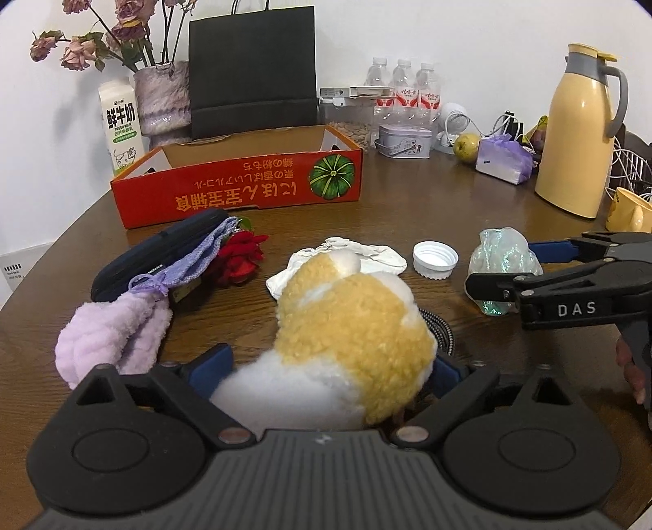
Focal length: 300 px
How far does the camera sit from the point at (454, 100)? A rough figure will do. Don't use digits.
Answer: Twenty-six inches.
How far does the camera sit from the point at (258, 411)? A rough figure will do. Don't use digits.
Answer: Four inches.
How far does the camera sit from the point at (250, 29)? A rough figure will do. Don't use digits.
Answer: Seventeen inches.
How far does the camera sit from the point at (432, 319)? A rough figure will do. Don't use digits.
Answer: Eight inches.
How far does the camera sit from the point at (425, 119)? A rough figure will do. Don't use digits.
Answer: Twenty-five inches.
How far does the camera sit from the point at (116, 66)? A rough figure will do. Don't use digits.
Answer: Nineteen inches.
How far would I have to move to get from the point at (258, 411) to the point at (425, 119) in a straight line? A rough figure will do. Don't use digits.
Answer: Twenty-nine inches.
What distance separates the point at (382, 344) from the camera? A rough figure will do. Don't use digits.
Answer: Four inches.
